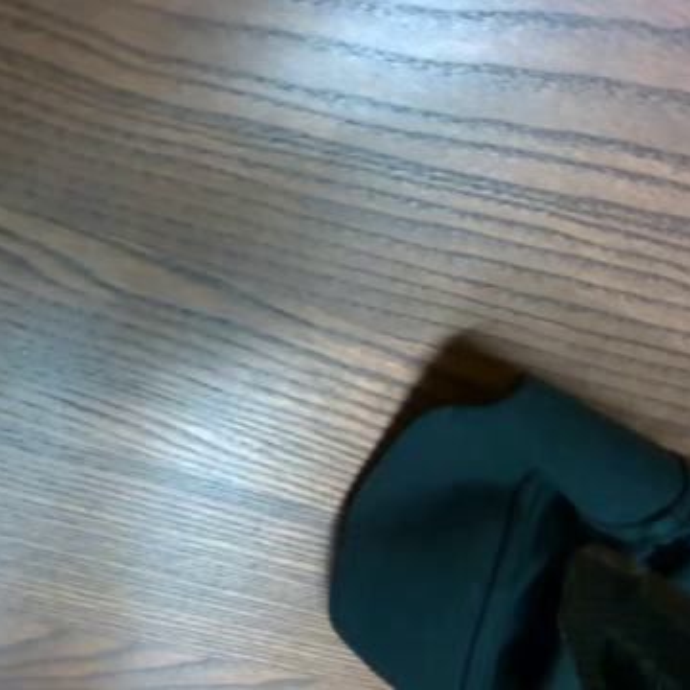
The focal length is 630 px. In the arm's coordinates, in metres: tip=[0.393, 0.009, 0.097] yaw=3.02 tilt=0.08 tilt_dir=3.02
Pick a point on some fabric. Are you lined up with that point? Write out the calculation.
Fabric: pixel (512, 480)
Where the gripper would land: (240, 305)
Gap right in the picture ≈ 0.095 m
Gap up in the picture ≈ -0.066 m
Picture right, in the arm's axes = (cos(yaw), sin(yaw)) = (cos(3.02), sin(3.02)) = (-0.993, 0.121)
Picture up, in the arm's axes = (-sin(yaw), cos(yaw)) = (-0.121, -0.993)
Move = gap right × picture right + gap up × picture up = 0.095 × (-0.993, 0.121) + (-0.066) × (-0.121, -0.993) = (-0.086, 0.077) m
New position = tip + move = (0.393, 0.009) + (-0.086, 0.077) = (0.307, 0.086) m
Length of the move = √((-0.086)² + 0.077²) = 0.115 m
Lined up (within 0.02 m)? 0.115 ≥ 0.02, so no
